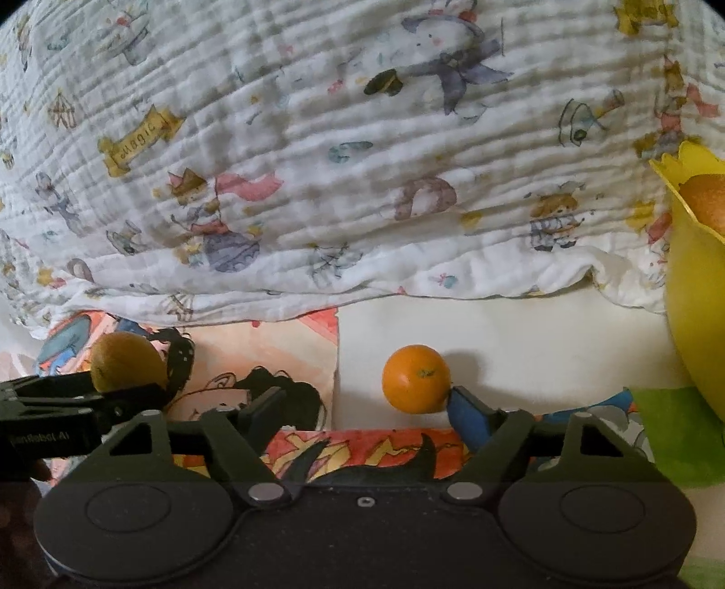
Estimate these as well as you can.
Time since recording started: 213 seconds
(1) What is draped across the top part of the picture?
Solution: It is a white cloth printed with small cartoon figures.
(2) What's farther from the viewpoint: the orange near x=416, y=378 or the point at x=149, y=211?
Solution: That's the point at x=149, y=211.
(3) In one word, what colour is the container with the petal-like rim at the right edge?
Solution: Yellow
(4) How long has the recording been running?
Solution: The recording has been running for 213 seconds.
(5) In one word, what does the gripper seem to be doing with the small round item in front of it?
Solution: Grasping
